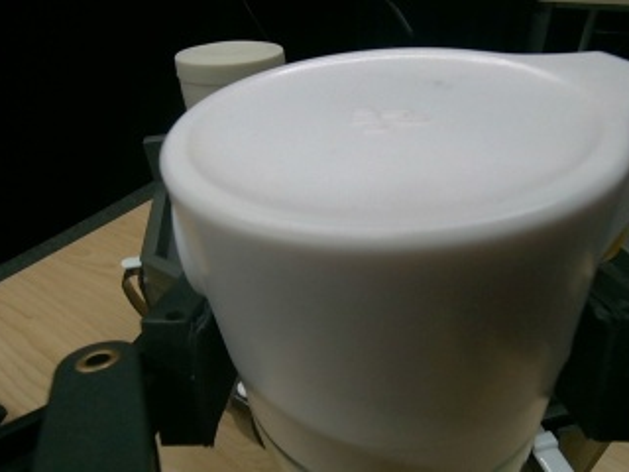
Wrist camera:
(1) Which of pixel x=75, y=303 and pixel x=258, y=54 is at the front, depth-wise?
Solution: Pixel x=258, y=54.
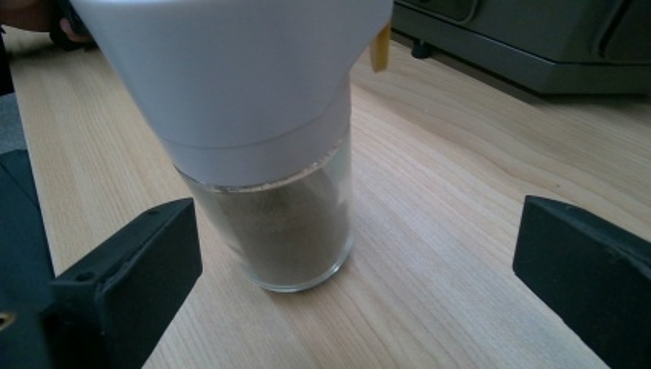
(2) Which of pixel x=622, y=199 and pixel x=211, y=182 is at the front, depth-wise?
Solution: Pixel x=211, y=182.
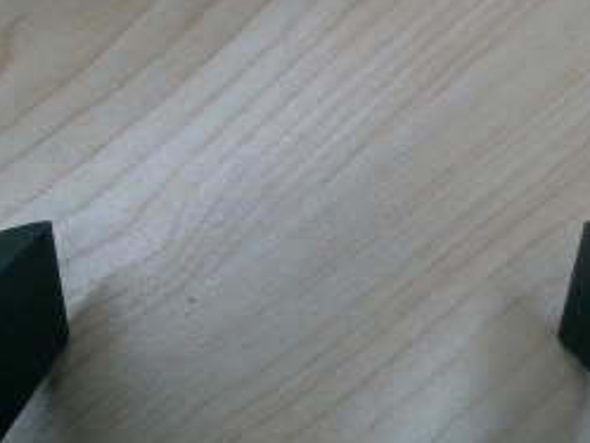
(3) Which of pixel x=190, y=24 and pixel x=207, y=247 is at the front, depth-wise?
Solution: Pixel x=207, y=247.
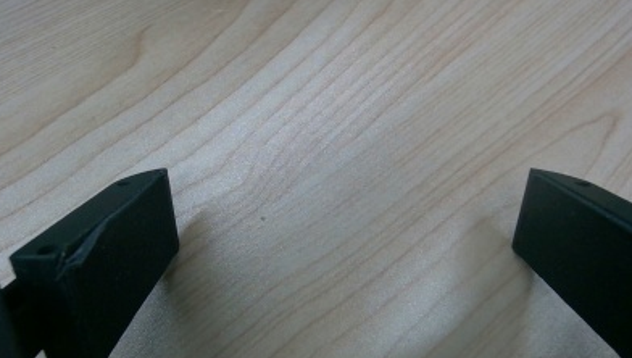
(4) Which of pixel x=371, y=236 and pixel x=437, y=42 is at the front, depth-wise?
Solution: Pixel x=371, y=236.
